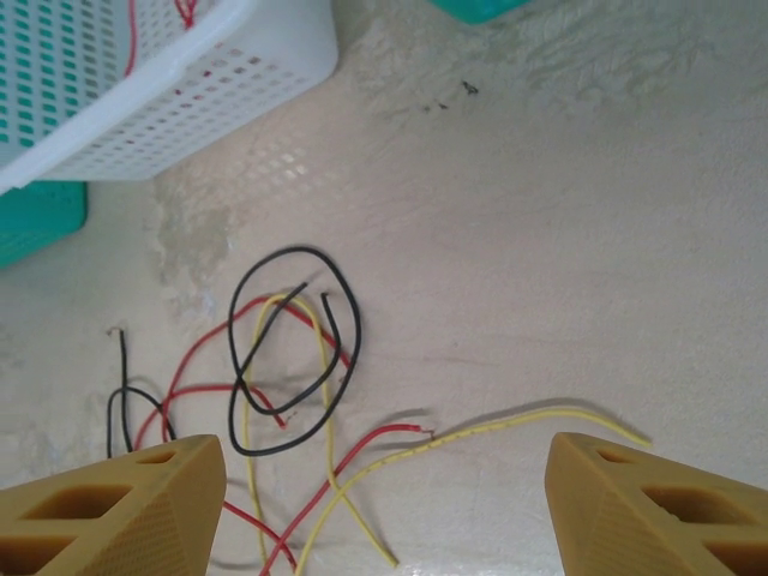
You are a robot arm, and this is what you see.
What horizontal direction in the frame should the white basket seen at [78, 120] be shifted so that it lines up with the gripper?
right

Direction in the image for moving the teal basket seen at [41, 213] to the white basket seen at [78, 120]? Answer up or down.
up

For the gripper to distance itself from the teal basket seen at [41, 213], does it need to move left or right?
right

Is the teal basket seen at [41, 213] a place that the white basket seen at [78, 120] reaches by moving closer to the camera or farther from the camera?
farther

